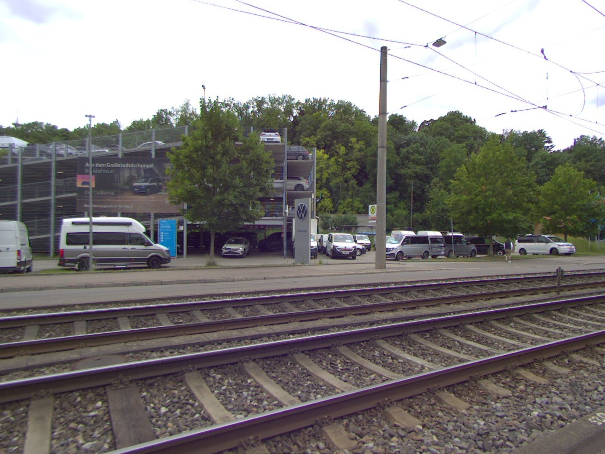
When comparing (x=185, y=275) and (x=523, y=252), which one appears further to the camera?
(x=523, y=252)

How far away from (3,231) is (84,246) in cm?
430

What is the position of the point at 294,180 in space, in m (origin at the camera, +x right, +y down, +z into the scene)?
(-0.83, -4.28, 35.80)

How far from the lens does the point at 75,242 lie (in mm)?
19768

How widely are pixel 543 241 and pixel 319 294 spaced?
35.1m

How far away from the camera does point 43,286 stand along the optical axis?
1103 cm

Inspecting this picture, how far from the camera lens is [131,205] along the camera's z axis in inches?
1091

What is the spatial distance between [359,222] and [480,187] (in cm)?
3742

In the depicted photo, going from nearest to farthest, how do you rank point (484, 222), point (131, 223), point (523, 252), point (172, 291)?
point (172, 291) < point (131, 223) < point (484, 222) < point (523, 252)

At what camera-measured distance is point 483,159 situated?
3079cm

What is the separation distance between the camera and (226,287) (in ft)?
32.6

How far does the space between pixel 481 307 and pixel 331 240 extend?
2281 centimetres

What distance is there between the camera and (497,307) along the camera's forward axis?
6946 mm

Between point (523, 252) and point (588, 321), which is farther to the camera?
point (523, 252)

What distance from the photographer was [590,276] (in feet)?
47.1

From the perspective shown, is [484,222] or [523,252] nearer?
[484,222]

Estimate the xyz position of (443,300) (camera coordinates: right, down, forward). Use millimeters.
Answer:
(3150, 1589, 8435)

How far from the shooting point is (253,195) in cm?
1921

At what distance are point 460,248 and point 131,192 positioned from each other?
27755 millimetres

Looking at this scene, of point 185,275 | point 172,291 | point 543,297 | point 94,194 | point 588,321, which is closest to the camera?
point 588,321

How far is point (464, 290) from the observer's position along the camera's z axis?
912 cm

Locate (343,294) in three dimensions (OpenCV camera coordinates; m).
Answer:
(0.98, 1.54, 8.93)

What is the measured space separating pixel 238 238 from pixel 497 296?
24.4 metres
